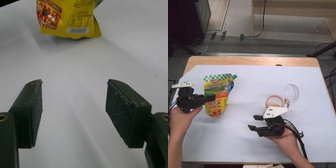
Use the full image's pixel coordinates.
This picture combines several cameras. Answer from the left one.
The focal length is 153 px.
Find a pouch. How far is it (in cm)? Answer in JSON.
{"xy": [68, 17], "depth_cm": 21.1}
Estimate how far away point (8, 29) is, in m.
0.320
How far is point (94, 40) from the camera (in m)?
0.248
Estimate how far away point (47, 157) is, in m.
0.150
